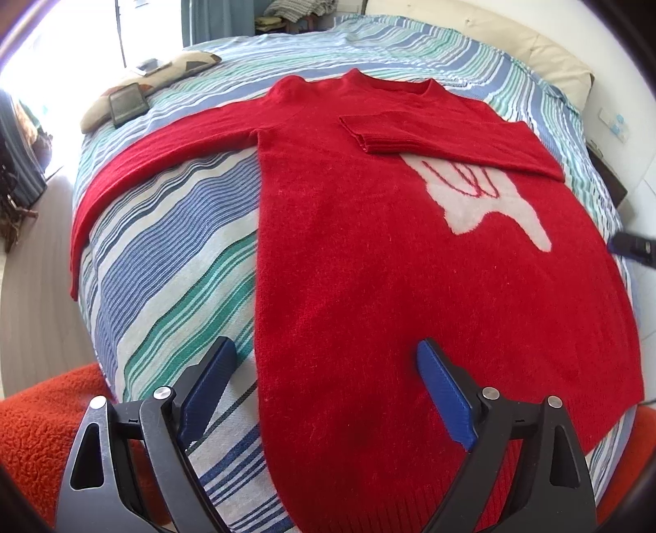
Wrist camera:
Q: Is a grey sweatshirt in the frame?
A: No.
Q: Give a pixel on the red sweater, and its distance along the optical axis in millimeters.
A: (369, 254), 130 mm
Q: farther from camera: the spot at (502, 373) or the striped bedspread seen at (172, 254)? Tell me briefly.
A: The striped bedspread seen at (172, 254) is more distant.
